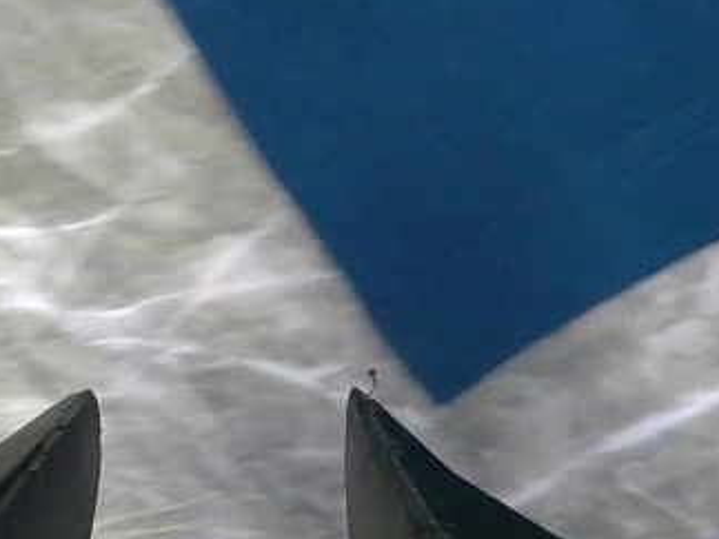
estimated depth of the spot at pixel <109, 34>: 15 cm
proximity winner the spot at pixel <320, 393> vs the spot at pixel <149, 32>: The spot at pixel <149, 32>
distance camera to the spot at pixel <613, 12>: 15 cm
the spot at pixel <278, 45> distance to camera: 15 cm
